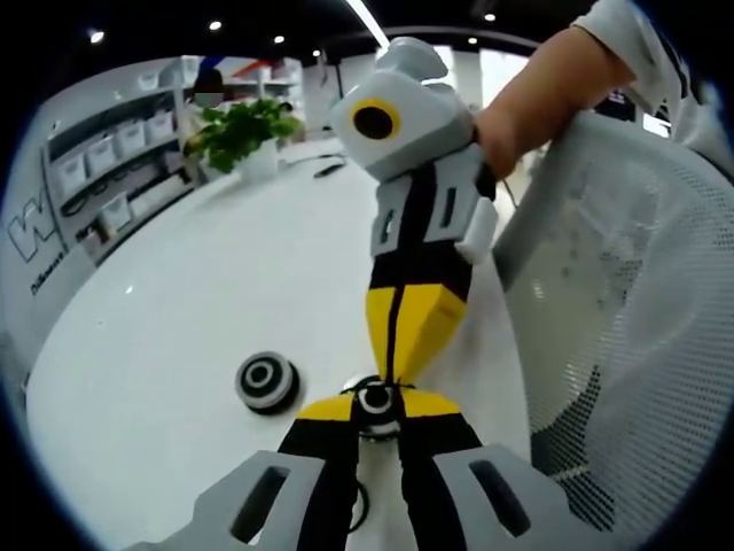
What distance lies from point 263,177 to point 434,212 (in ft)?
2.433

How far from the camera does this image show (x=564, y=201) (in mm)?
170

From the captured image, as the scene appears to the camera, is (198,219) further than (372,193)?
Yes

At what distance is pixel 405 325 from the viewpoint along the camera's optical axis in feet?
0.382

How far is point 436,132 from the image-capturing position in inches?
4.19

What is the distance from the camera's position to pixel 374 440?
0.114m

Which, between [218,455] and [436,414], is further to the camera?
[218,455]

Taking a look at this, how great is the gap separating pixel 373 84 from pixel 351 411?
15.6 cm

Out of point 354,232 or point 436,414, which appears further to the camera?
point 354,232

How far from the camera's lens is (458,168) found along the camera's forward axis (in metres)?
0.116

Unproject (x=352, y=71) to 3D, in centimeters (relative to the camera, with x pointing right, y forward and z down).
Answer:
(-38.9, 339.0, -401.6)

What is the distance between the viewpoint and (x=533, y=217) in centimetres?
20.7

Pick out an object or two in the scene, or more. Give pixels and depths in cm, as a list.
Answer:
- metal wheel (375, 397): 12.6 cm

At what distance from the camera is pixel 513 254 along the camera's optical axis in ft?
0.774

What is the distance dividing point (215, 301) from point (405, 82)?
0.267 meters

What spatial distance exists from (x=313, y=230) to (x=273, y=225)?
0.287 ft

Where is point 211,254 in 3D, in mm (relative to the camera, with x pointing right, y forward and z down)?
(-255, 323, -42)

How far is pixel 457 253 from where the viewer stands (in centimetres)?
11.1
